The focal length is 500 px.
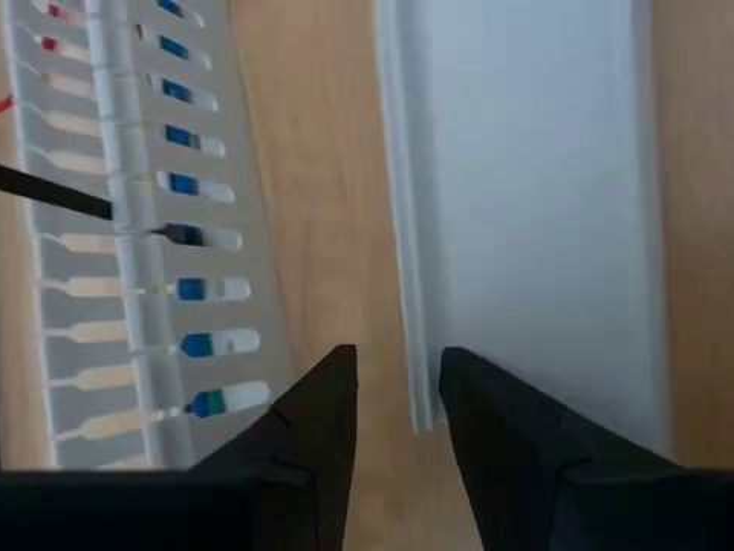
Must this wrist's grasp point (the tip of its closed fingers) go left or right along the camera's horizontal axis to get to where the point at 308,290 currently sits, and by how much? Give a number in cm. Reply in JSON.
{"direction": "left", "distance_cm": 2.7}

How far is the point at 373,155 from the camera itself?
13.4 cm

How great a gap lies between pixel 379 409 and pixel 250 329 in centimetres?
4.2

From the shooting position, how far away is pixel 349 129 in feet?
0.46

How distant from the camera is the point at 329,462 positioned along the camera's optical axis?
6.3 centimetres

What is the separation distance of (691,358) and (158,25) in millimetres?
155

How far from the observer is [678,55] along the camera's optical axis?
9.5 cm

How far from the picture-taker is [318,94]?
5.72 inches

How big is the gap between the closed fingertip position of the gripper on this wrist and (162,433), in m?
0.06

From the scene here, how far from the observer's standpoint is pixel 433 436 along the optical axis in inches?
4.82

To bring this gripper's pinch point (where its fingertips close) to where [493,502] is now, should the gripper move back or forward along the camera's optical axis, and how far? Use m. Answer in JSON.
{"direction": "back", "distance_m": 0.031}

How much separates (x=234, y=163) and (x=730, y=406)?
0.444 feet

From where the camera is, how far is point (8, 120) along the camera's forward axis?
271 mm

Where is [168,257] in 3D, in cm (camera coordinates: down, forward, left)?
(-0.4, 12.1, 4.9)

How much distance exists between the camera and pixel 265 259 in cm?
15.1

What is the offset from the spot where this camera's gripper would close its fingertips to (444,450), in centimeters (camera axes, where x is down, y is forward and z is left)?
(2.3, 1.1, -1.0)

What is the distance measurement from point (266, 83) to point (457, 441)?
12.3 cm

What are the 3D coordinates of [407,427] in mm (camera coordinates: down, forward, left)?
(39, 126, -10)

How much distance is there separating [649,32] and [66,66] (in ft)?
0.54

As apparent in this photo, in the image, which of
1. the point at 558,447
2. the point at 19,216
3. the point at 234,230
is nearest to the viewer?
the point at 558,447

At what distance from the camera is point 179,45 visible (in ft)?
0.48

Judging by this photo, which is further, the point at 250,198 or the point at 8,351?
the point at 8,351

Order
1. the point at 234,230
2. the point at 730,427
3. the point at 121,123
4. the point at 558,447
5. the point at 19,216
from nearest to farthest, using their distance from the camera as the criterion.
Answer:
the point at 558,447 → the point at 730,427 → the point at 121,123 → the point at 234,230 → the point at 19,216

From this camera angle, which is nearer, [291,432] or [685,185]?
[291,432]

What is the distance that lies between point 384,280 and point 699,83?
0.08 metres

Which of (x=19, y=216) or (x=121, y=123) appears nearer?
(x=121, y=123)

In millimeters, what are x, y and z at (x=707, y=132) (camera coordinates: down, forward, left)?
(-27, 92, -63)
